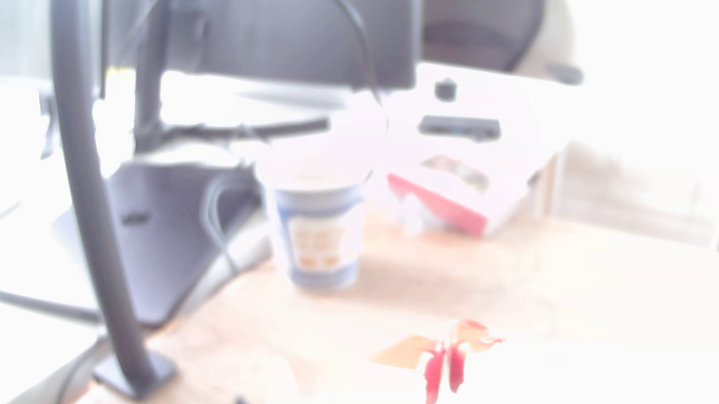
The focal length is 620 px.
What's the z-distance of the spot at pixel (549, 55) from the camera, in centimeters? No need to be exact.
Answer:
The camera is 138 centimeters from the spot at pixel (549, 55).
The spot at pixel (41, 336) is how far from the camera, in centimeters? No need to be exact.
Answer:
I'd say 42 centimeters.
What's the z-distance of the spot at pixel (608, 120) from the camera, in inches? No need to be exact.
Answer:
Somewhere near 59 inches.
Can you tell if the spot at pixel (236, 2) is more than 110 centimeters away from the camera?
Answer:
No.
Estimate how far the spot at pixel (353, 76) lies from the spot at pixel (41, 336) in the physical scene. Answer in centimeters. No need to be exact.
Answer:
Around 42 centimeters, point to point.
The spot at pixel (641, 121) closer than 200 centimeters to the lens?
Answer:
Yes.
